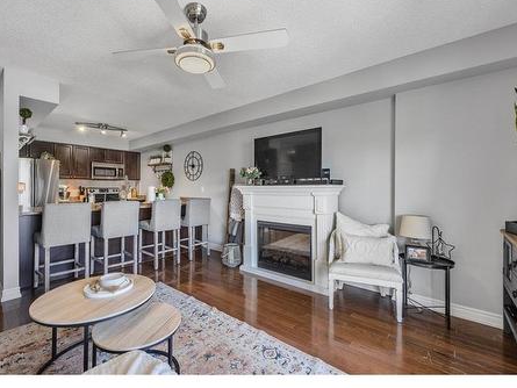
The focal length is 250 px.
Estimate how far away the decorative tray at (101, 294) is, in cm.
171.2
